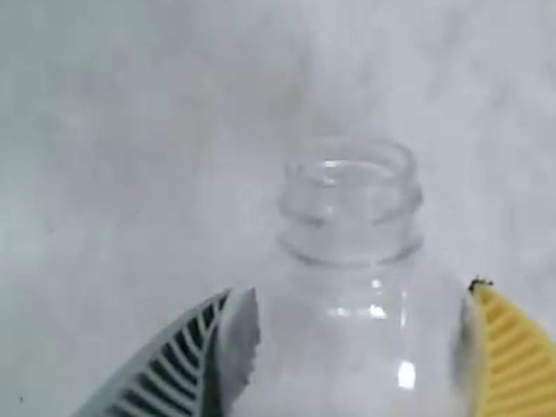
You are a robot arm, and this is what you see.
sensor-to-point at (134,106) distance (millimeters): 147
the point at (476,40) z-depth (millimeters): 142
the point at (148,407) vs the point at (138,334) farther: point at (138,334)
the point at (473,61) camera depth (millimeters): 143
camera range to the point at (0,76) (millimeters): 147
